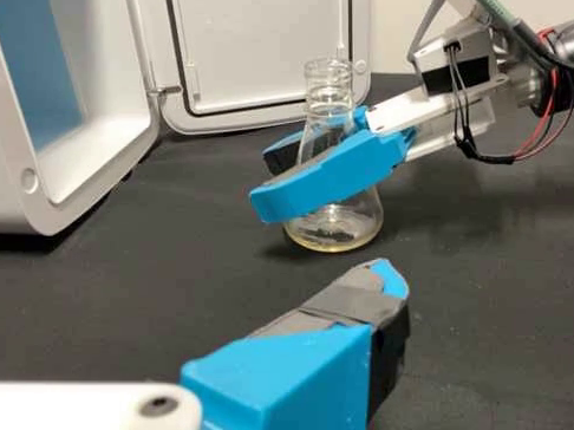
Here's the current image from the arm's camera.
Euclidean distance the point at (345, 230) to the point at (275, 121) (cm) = 29.8
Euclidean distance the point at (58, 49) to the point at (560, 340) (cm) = 54.2
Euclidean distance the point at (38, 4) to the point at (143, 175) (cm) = 19.5
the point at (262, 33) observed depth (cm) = 61.3
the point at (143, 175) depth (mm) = 549
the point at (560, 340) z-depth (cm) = 30.0
